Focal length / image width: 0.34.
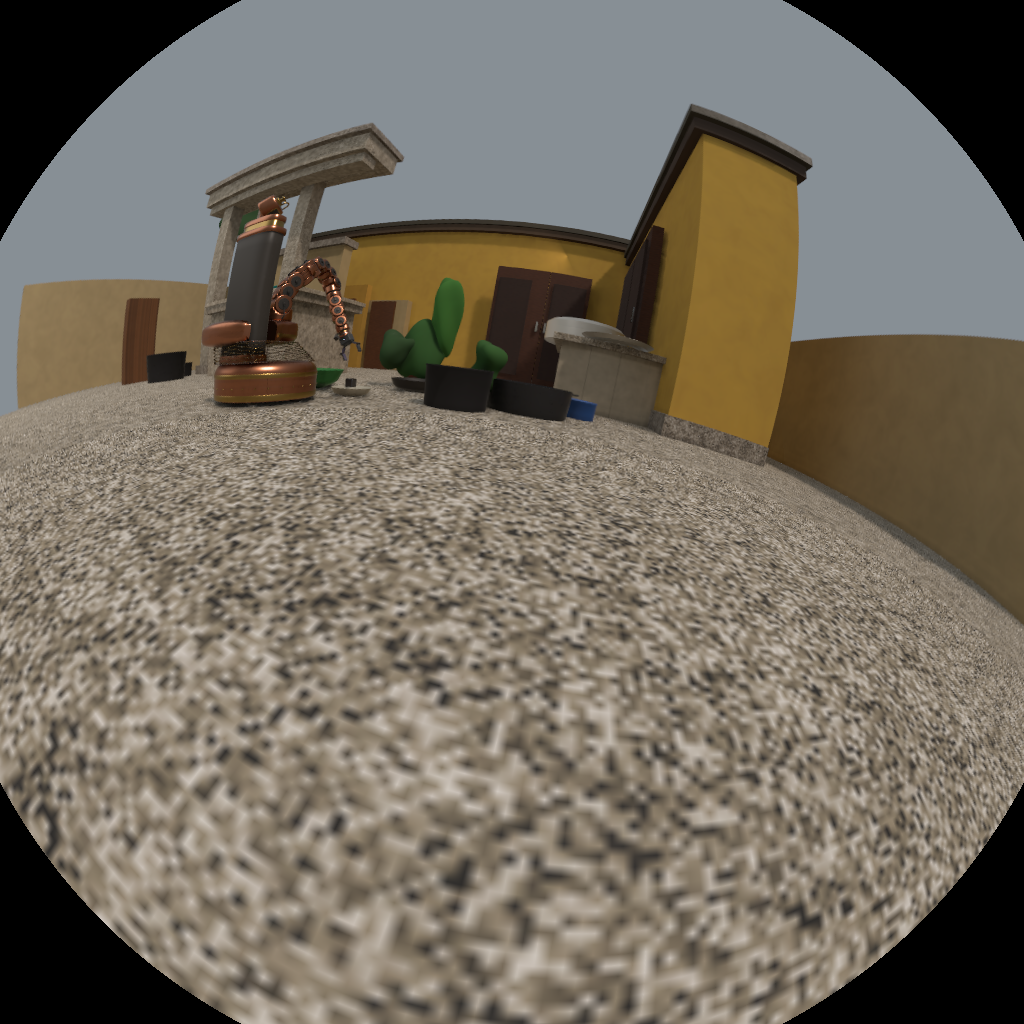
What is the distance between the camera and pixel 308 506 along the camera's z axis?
0.47m

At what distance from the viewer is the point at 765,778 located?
164 mm

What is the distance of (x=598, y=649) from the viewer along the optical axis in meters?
0.30

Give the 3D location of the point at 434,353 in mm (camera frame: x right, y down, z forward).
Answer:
(-614, -1257, 2528)

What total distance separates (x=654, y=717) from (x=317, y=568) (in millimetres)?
359

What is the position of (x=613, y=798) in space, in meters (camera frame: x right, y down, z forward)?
(0.065, 0.184, 0.165)

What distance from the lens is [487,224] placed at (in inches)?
218.12

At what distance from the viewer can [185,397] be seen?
1397mm

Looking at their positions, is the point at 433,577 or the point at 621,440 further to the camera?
the point at 621,440

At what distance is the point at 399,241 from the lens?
5.98 metres

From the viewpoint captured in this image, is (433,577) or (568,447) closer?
(433,577)

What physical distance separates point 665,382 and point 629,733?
118.95 inches

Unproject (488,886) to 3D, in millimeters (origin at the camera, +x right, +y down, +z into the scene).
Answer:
(-12, 194, 105)

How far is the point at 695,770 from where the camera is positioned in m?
0.18

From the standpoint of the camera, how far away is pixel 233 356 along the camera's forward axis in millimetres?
1059

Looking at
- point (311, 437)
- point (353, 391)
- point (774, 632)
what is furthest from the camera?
point (353, 391)

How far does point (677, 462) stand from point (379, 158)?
5.17m

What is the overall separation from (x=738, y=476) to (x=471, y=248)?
285.35 inches

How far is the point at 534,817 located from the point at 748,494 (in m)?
1.38

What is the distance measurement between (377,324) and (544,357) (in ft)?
12.22

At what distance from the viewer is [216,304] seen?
271.4 cm

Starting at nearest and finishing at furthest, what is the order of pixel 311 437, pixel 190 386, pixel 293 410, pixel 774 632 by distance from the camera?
pixel 774 632 < pixel 311 437 < pixel 293 410 < pixel 190 386

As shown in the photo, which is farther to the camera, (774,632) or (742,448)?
(742,448)
